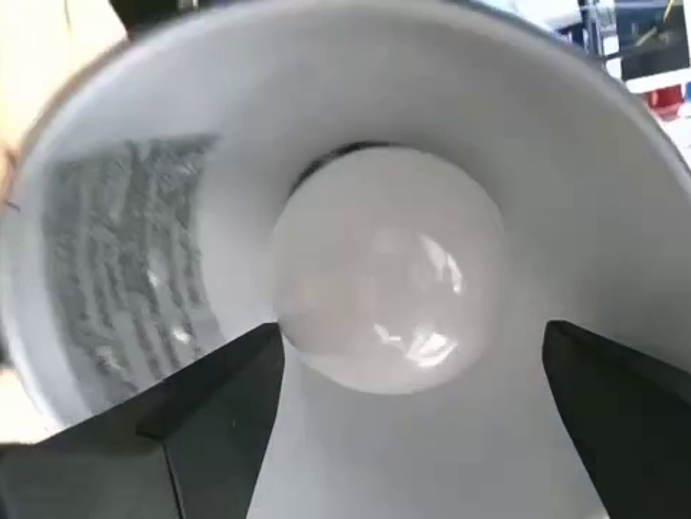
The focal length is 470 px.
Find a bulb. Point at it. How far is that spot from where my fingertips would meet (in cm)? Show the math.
Where the fingertips would meet: at (418, 341), depth ≈ 10.9 cm
Bulb: at (390, 286), depth ≈ 12.1 cm
Forward = object depth - fingertip depth = 12.1 - 10.9 = 1.2 cm
Right of the fingertips ≈ -0.6 cm
Down from the fingertips ≈ -1.2 cm
Total distance = sqrt(forward^2 + right^2 + down^2) = sqrt(1.2^2 + (-0.6)^2 + (-1.2)^2) = 1.8 cm
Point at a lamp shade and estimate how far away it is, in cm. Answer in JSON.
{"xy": [164, 289], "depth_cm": 11.8}
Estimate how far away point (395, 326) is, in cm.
12.2
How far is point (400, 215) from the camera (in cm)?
12.3
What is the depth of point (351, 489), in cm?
13.6
